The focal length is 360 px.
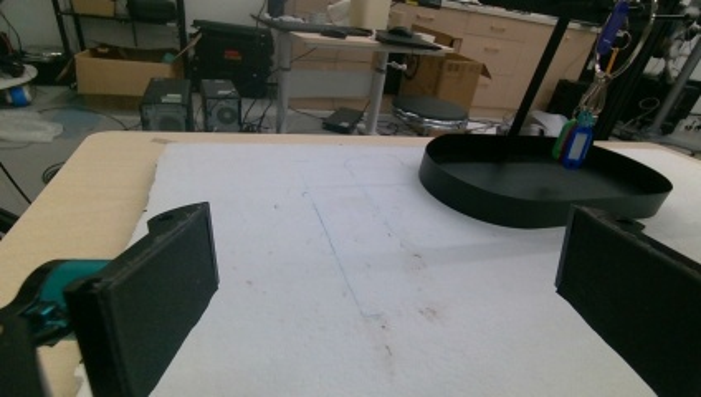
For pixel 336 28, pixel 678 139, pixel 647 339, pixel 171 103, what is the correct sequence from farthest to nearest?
pixel 678 139, pixel 336 28, pixel 171 103, pixel 647 339

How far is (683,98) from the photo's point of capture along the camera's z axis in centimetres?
277.9

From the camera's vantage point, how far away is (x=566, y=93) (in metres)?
2.914

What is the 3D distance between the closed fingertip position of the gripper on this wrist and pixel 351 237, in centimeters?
17.5

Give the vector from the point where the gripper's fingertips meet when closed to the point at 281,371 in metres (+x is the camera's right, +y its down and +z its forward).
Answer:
(-0.044, 0.078, 0.064)

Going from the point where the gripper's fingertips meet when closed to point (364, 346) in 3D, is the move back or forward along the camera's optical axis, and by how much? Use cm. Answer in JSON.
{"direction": "forward", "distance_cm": 8.4}

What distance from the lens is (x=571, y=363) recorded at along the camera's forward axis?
206 millimetres

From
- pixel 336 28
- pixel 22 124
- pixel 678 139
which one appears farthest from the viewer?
pixel 678 139

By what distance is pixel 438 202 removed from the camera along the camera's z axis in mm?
358

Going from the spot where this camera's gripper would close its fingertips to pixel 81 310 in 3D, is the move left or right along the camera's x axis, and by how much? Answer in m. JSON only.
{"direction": "left", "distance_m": 0.049}

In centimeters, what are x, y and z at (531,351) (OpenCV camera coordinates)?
(10.6, 9.0, 20.9)

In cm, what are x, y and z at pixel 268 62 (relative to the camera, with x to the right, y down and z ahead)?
(-60.4, -100.6, 263.4)

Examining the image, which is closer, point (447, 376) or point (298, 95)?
point (447, 376)

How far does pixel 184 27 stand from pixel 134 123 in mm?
855

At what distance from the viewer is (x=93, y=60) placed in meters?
2.096

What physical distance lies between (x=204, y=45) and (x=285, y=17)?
106.3cm

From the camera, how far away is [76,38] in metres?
2.566

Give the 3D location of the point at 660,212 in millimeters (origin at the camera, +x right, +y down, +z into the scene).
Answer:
(368, 16, 423)

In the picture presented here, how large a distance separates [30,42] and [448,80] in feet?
9.577

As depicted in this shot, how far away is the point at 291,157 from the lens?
1.332ft

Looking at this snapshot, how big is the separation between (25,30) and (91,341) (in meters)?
3.481

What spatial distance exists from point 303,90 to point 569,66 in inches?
88.72

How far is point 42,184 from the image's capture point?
1442 mm

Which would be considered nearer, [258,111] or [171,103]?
[171,103]

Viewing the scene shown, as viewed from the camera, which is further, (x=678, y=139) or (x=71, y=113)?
(x=678, y=139)

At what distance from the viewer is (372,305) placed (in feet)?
0.738

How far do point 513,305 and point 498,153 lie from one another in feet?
0.908
